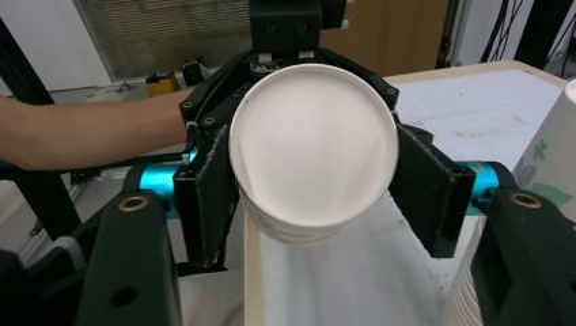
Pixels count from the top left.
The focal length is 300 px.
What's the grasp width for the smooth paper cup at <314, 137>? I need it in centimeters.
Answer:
5 centimeters.
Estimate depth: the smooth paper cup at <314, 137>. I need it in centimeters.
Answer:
10 centimeters.
